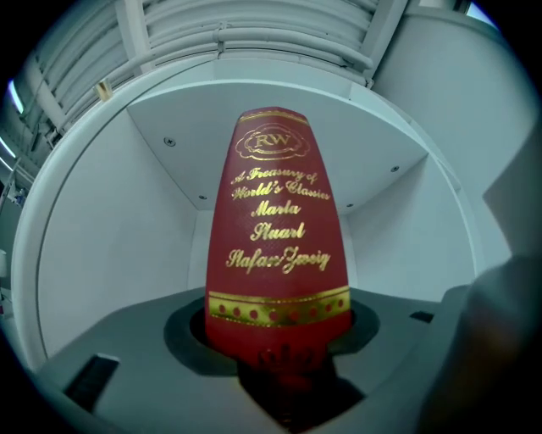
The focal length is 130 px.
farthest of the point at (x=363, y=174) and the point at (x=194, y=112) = The point at (x=363, y=174)
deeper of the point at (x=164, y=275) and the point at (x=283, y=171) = The point at (x=164, y=275)
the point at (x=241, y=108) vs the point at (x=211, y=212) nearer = The point at (x=241, y=108)
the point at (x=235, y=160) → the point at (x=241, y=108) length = 58 millimetres
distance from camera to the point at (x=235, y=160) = 76 millimetres
